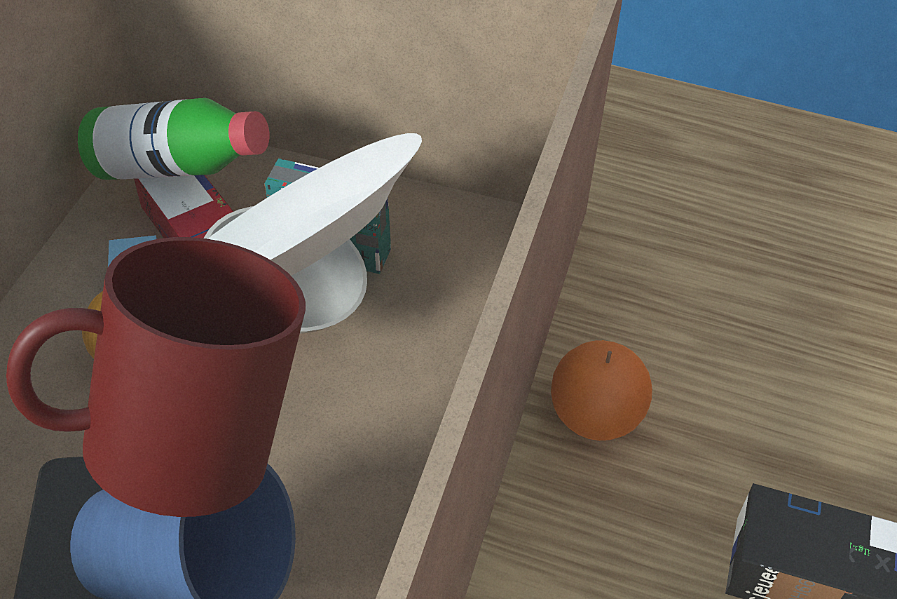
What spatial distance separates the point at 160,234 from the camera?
0.849 metres

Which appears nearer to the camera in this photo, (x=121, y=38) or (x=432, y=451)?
(x=432, y=451)

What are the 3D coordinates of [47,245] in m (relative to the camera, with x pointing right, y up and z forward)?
(-0.308, 0.042, 0.838)

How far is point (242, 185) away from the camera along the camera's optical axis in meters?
0.888

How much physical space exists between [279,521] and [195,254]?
15.5 cm

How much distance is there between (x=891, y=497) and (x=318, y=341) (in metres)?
0.401

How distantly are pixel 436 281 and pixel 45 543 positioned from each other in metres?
0.336

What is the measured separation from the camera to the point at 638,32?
2.368 m

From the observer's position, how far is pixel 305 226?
27.51 inches

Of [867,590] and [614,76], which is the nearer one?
[867,590]

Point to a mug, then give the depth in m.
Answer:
[171,390], 0.461 m

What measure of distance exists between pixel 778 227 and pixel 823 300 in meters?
0.079

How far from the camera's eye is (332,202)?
2.358ft

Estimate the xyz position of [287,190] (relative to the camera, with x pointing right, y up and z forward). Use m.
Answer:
(-0.110, 0.075, 0.750)

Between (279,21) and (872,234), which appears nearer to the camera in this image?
(279,21)

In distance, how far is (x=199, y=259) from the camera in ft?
1.718

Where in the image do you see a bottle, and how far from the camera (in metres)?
[167, 139], 0.767 metres

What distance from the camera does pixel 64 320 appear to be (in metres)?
0.463

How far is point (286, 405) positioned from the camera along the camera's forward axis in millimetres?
746
